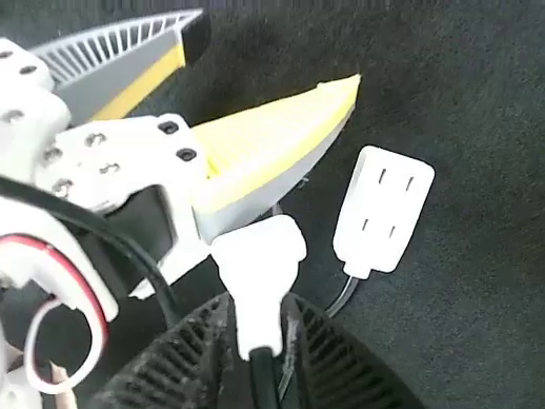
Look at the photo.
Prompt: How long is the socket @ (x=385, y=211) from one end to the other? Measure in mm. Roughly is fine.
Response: 56 mm

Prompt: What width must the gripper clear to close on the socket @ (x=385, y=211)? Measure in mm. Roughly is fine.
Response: 32 mm

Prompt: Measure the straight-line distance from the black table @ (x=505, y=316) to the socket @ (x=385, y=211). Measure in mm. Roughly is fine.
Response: 90 mm

